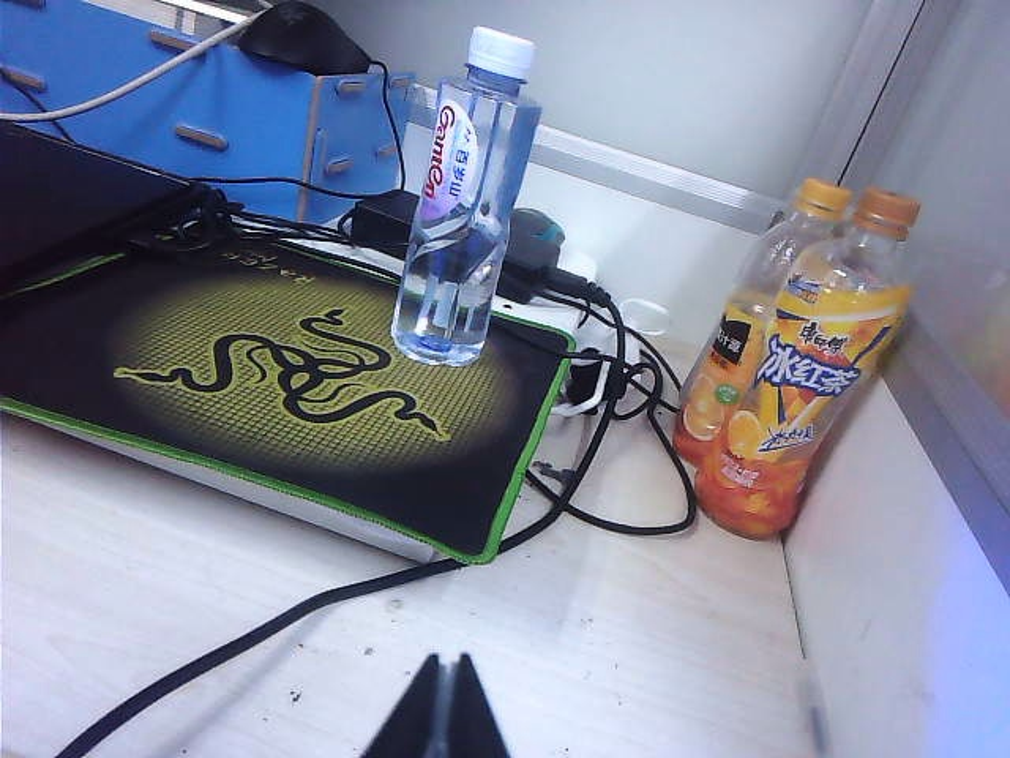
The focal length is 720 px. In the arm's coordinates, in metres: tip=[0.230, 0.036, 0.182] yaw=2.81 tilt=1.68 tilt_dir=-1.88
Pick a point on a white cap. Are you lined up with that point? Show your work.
White cap: at (502, 54)
Where the gripper would land if lowered straight down: below the image
Error right in the image ≈ -0.020 m
Error up in the image ≈ 0.322 m
Image right, in the arm's axes = (cos(yaw), sin(yaw)) = (cos(2.81), sin(2.81)) = (-0.946, 0.326)
Image up, in the arm's axes = (-sin(yaw), cos(yaw)) = (-0.326, -0.946)
Move = error right × image right + error up × image up = -0.020 × (-0.946, 0.326) + 0.322 × (-0.326, -0.946) = (-0.086, -0.311) m
Goal = tip + move = (0.230, 0.036) + (-0.086, -0.311) = (0.144, -0.275) m
Distance to move = √((-0.086)² + (-0.311)²) = 0.323 m
Lined up (within 0.02 m)? 0.323 ≥ 0.02, so no
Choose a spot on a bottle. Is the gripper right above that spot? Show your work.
Bottle: at (485, 125)
Where the gripper would land if lowered straight down: below the image
Error right in the image ≈ -0.020 m
Error up in the image ≈ 0.309 m
Image right, in the arm's axes = (cos(yaw), sin(yaw)) = (cos(2.81), sin(2.81)) = (-0.946, 0.326)
Image up, in the arm's axes = (-sin(yaw), cos(yaw)) = (-0.326, -0.946)
Move = error right × image right + error up × image up = -0.020 × (-0.946, 0.326) + 0.309 × (-0.326, -0.946) = (-0.082, -0.299) m
Goal = tip + move = (0.230, 0.036) + (-0.082, -0.299) = (0.148, -0.263) m
Distance to move = √((-0.082)² + (-0.299)²) = 0.310 m
Lined up (within 0.02 m)? 0.310 ≥ 0.02, so no
